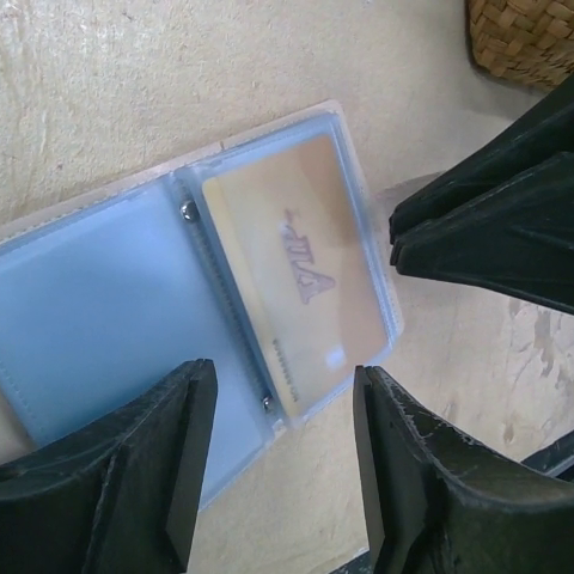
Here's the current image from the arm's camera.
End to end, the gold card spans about 3 in.
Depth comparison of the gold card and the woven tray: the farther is the woven tray.
